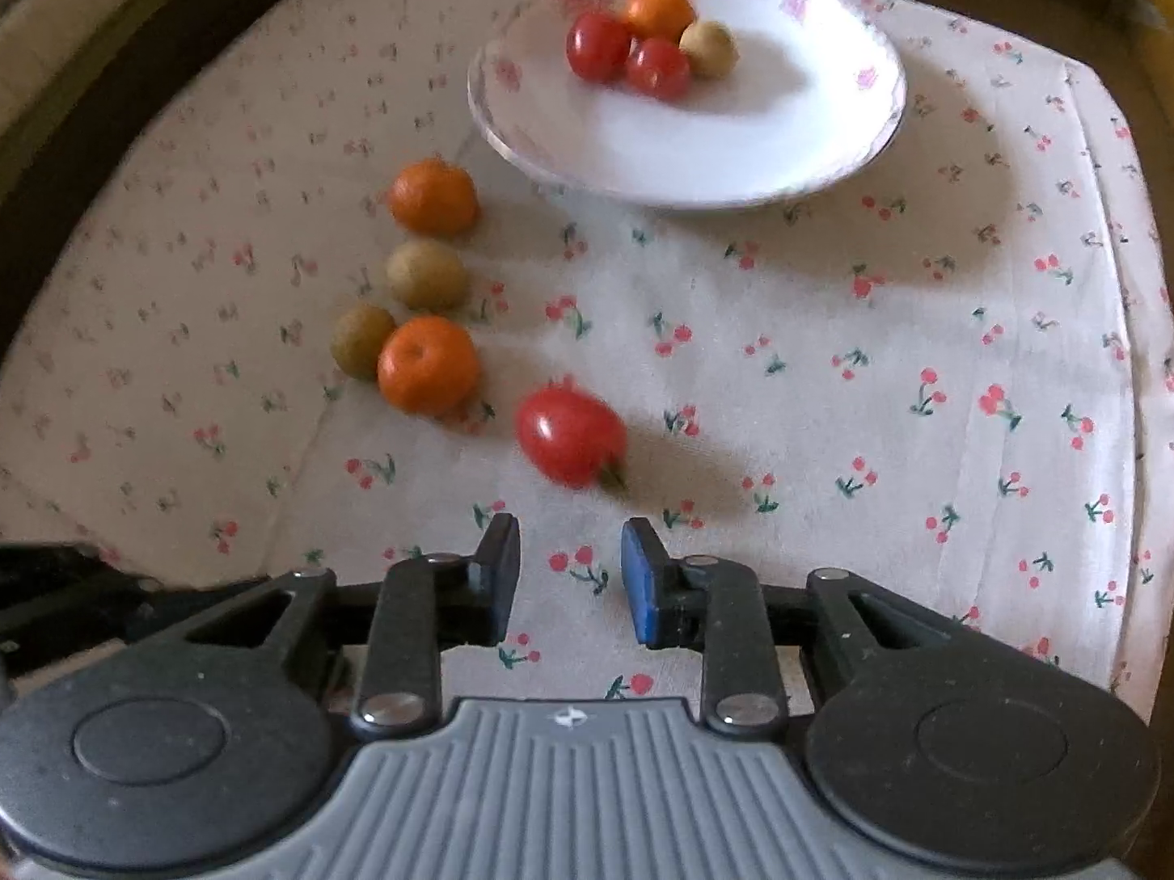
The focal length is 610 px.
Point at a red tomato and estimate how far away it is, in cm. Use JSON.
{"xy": [574, 440], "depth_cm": 17.4}
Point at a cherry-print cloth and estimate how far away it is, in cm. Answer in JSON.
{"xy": [920, 378], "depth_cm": 18.6}
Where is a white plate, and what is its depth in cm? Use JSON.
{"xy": [812, 101], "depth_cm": 23.1}
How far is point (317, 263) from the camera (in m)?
0.246
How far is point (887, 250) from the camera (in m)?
0.206
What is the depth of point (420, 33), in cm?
31.0
